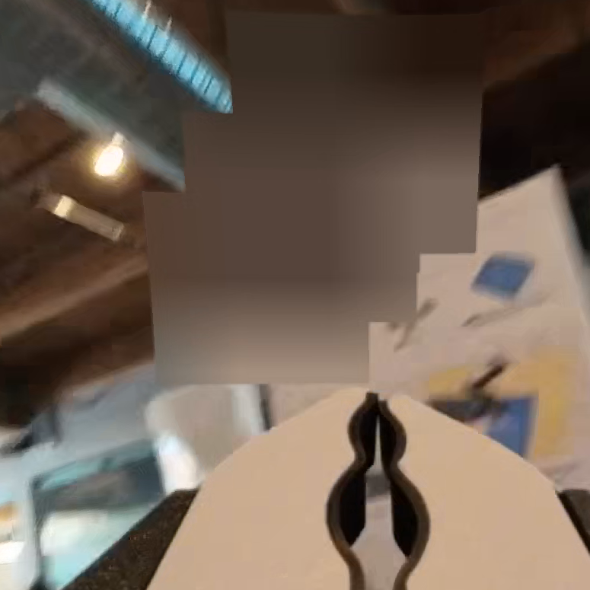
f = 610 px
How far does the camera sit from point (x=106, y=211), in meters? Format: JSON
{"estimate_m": 3.909}
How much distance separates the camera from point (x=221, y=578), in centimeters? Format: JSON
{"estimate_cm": 7.5}
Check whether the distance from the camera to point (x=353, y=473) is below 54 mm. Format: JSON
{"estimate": false}
